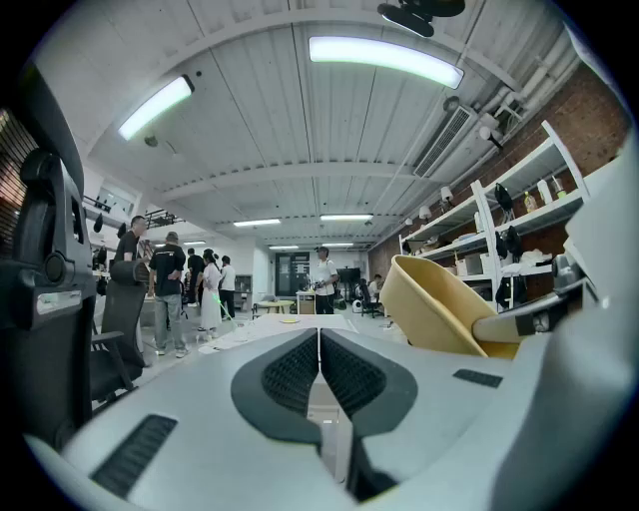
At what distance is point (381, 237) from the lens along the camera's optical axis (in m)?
5.38

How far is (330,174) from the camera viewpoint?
2.24m

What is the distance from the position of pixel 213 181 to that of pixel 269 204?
1.46 m

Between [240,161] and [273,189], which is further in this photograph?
[273,189]

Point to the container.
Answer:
(439,305)

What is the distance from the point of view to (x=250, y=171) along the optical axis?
7.470 feet

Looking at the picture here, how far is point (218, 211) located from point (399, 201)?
4.86 metres

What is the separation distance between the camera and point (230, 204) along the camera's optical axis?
10.807ft

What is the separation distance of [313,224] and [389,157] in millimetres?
3141

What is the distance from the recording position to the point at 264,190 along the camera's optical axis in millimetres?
2960

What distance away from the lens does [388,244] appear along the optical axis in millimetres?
5175

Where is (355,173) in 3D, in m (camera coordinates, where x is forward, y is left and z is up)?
(2.224, -0.606, 1.343)

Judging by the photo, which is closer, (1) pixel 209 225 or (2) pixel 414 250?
(2) pixel 414 250

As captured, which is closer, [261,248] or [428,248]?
[428,248]

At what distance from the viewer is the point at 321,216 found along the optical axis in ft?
11.35

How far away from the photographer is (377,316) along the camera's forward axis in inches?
162.80

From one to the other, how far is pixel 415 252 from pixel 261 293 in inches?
197.95

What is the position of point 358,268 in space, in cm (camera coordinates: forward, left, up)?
(583.6, -160.2, -51.6)
